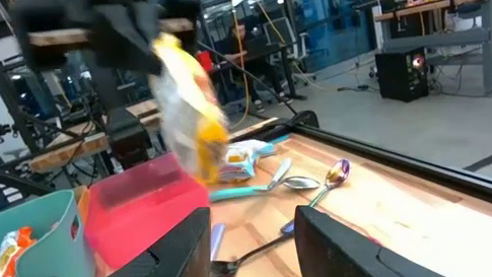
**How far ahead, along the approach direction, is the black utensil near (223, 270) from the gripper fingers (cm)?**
approx. 22.5cm

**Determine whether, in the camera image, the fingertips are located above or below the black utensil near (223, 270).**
above

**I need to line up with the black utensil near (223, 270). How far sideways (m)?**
0.015m to the left

